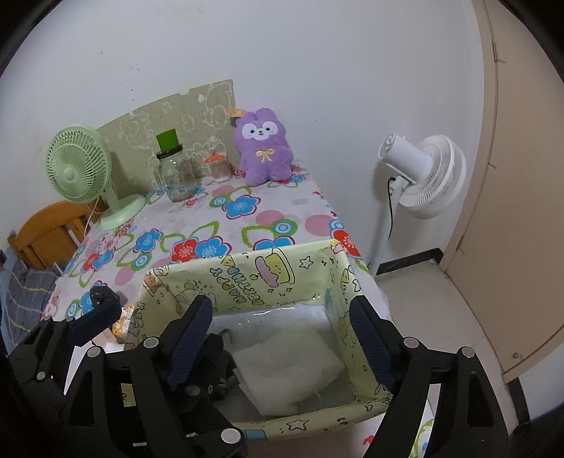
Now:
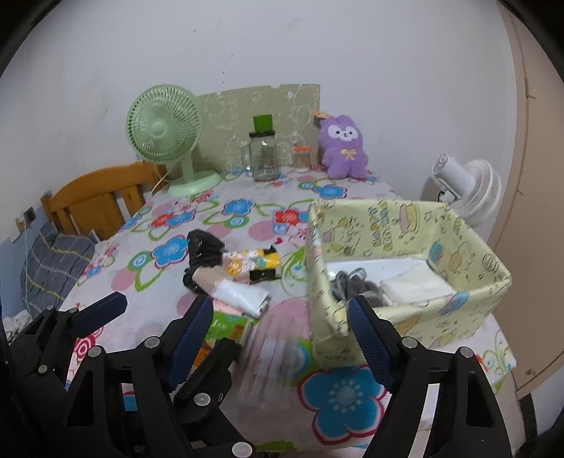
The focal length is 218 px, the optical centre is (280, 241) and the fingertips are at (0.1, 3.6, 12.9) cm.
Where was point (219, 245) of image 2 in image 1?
[113, 300]
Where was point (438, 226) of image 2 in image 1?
[329, 270]
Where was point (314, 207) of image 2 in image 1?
[149, 277]
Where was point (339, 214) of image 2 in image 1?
[179, 279]
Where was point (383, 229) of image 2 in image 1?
[241, 286]
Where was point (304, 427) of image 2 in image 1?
out of view
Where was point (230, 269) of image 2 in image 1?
[114, 330]
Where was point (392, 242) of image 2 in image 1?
[261, 297]
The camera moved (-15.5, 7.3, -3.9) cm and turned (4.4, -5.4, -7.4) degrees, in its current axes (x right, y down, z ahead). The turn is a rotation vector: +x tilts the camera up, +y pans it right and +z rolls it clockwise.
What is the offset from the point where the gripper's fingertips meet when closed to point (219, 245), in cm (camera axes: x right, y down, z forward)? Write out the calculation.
Match in image 1: (113, 300)
Lens distortion: too large to triangulate
Depth by eye: about 31.2 cm
Right of the camera: about -9.0 cm
Down from the camera: about 0.7 cm
From the fingertips = (right, down, depth) - fingertips = (-9.0, 0.7, 31.2) - (0.1, 3.6, 12.9) = (-9.1, -2.9, 18.3) cm
Between the fingers? no
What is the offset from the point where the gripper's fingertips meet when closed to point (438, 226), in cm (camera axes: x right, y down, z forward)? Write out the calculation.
Match in image 1: (329, 270)
Lens distortion: too large to triangulate
Depth by eye: about 24.0 cm
Right of the camera: about 21.7 cm
Down from the camera: about -2.1 cm
From the fingertips = (right, down, depth) - fingertips = (21.7, -2.1, 24.0) - (0.1, 3.6, 12.9) = (21.6, -5.7, 11.1) cm
Between the fingers? no
